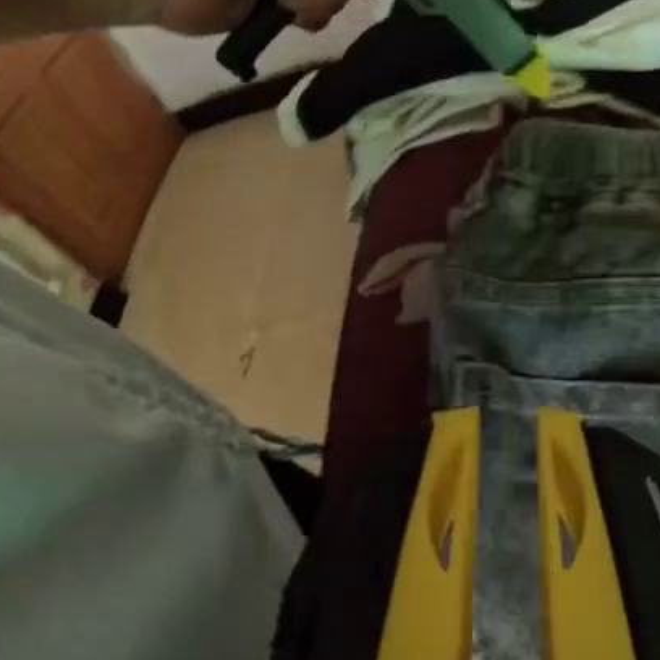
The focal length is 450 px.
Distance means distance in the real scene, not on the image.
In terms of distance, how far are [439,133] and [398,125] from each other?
0.135 feet

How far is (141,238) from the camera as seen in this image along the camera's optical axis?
72.90 inches

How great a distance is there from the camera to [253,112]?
6.269ft

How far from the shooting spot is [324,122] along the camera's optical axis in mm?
416

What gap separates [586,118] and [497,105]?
0.072 metres

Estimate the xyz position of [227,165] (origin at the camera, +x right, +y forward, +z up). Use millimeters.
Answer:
(-432, 1820, 643)

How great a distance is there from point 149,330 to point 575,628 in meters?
1.596

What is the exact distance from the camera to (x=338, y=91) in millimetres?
389

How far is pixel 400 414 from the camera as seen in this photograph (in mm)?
263

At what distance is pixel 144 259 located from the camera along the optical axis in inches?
69.70

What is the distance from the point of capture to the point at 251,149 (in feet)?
5.889

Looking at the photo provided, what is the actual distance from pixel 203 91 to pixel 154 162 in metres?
0.346

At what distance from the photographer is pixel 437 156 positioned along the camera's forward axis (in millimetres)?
350

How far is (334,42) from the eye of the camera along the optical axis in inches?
60.47

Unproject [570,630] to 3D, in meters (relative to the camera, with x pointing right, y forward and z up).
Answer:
(0.033, 0.051, -0.045)

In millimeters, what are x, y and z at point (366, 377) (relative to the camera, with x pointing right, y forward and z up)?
(22, 289, -30)
